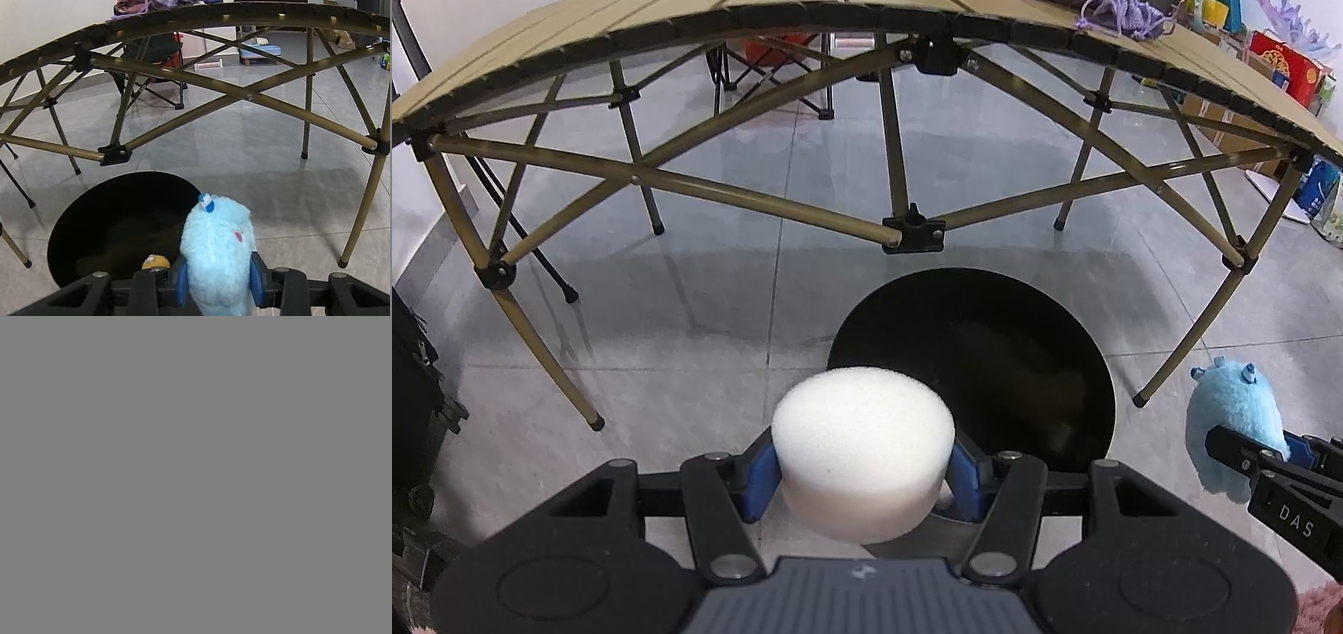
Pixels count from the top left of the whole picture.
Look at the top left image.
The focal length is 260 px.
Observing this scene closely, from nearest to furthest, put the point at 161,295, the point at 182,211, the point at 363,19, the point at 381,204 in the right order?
the point at 161,295
the point at 363,19
the point at 182,211
the point at 381,204

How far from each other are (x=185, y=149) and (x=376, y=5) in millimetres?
2527

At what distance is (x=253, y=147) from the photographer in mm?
909

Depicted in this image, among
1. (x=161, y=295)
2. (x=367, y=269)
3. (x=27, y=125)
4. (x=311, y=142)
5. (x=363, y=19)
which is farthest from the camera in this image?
(x=27, y=125)

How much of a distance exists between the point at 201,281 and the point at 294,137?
2.987 ft

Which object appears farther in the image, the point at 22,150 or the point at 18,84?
the point at 22,150

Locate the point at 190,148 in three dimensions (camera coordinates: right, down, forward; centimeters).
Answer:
(-1.9, -3.7, 95.8)

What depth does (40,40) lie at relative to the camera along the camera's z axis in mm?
1785

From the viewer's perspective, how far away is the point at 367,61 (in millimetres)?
2008

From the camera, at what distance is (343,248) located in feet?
1.675

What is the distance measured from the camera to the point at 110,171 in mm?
912

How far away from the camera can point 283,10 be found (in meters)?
0.194

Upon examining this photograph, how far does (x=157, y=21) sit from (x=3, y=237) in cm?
63.6

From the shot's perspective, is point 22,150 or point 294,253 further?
point 22,150

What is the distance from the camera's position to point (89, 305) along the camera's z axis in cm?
6.4

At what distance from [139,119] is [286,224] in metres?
0.896

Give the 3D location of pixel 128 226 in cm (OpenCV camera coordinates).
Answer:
(-11.5, 11.5, 43.2)

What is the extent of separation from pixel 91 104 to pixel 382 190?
5.386 ft

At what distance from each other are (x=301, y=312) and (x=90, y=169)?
0.990 m

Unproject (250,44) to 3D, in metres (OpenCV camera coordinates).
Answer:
(0.393, -0.872, 1.827)

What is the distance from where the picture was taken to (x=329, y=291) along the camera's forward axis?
7.3cm

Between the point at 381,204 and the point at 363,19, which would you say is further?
the point at 381,204

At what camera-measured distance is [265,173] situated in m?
0.779
